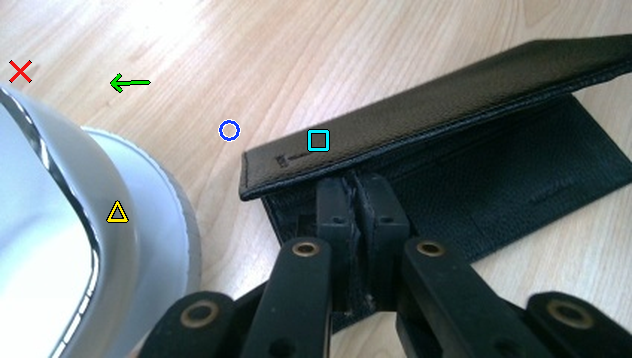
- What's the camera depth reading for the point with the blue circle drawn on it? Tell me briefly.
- Estimated at 19.7 cm.
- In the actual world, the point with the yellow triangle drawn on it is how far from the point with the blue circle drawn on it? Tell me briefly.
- Somewhere around 9.6 cm.
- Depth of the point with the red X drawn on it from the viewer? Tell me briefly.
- Roughly 21.6 cm.
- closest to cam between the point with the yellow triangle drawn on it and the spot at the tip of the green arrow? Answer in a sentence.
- The point with the yellow triangle drawn on it, I think.
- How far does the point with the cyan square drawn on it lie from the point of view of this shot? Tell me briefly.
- 14.4 cm from the camera.
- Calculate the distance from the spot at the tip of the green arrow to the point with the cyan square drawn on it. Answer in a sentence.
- They're about 15.7 cm apart.
